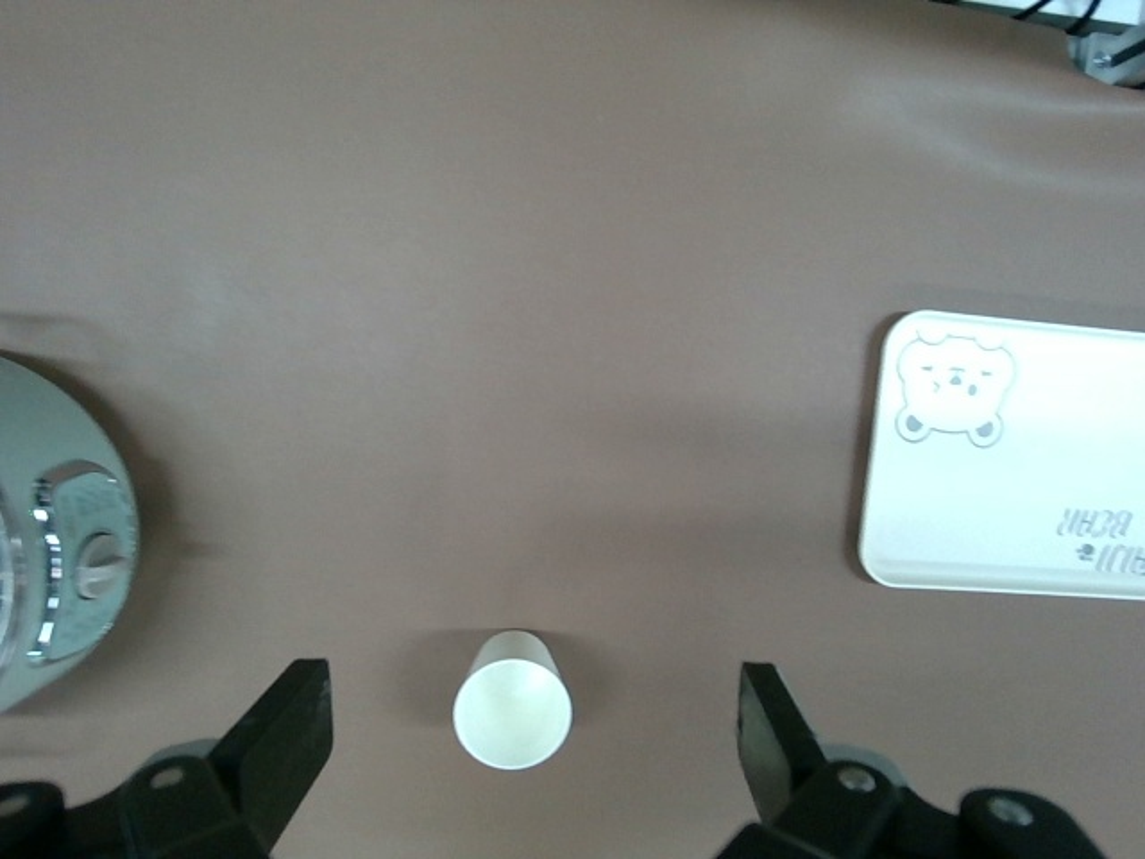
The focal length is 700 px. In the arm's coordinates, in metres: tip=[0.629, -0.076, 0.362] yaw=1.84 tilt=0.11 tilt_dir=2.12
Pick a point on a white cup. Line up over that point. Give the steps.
White cup: at (514, 705)
Spot straight below the gripper: (516, 491)
Offset right in the image ≈ -0.006 m
Offset up in the image ≈ -0.132 m
Image right, in the arm's axes = (cos(yaw), sin(yaw)) = (cos(1.84), sin(1.84)) = (-0.266, 0.964)
Image up, in the arm's axes = (-sin(yaw), cos(yaw)) = (-0.964, -0.266)
Move = offset right × image right + offset up × image up = -0.006 × (-0.266, 0.964) + (-0.132) × (-0.964, -0.266) = (0.129, 0.029) m
Target = tip + move = (0.629, -0.076) + (0.129, 0.029) = (0.758, -0.047) m
Distance to move = √(0.129² + 0.029²) = 0.132 m
Lined up already (within 0.02 m)? 0.132 ≥ 0.02, so no
